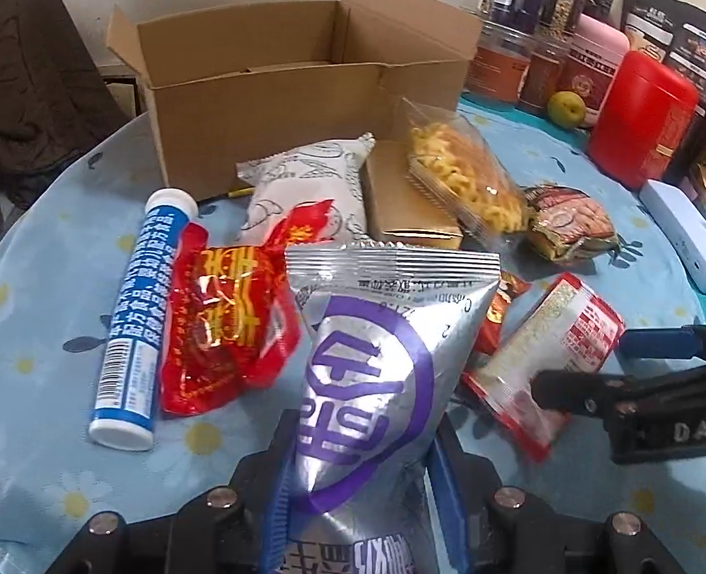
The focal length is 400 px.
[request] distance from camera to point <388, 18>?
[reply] Around 13.4 in
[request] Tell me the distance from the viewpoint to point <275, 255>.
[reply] Around 7.2 in
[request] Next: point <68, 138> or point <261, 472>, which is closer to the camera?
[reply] Point <261, 472>
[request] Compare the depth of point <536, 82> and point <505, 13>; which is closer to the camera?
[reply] Point <505, 13>
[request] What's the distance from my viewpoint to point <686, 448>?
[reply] Around 3.4 in
